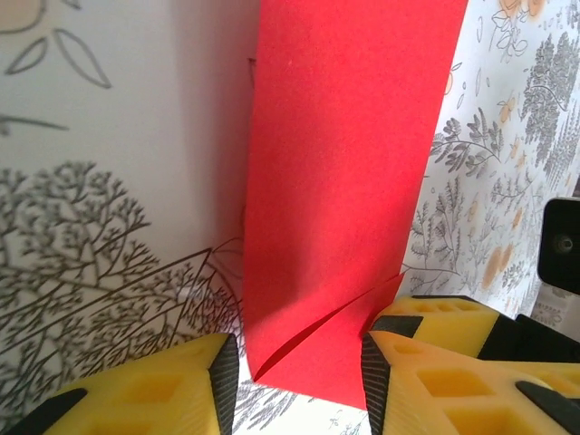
the red paper @ [353, 72] forward distance from tips along the approach axis: 3.4 cm
the large orange rose @ [21, 15] distance (gripper tips): 8.7 cm
the red paper @ [353, 72] horizontal side vs hand: right
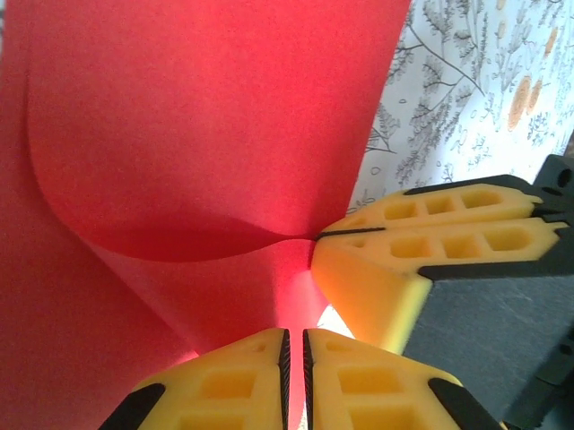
the red sheet @ [190, 133] distance (gripper tips): 6.0 cm
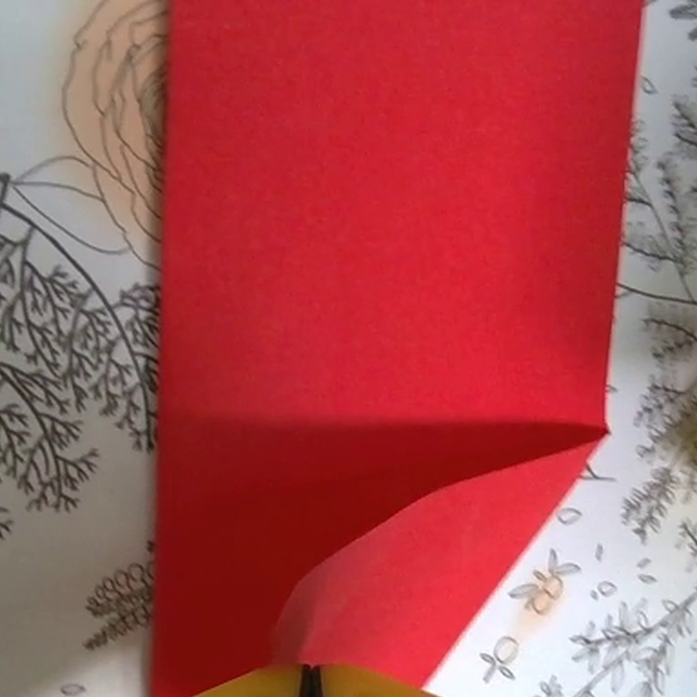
the large orange rose @ [117, 82] distance (gripper tips): 8.5 cm
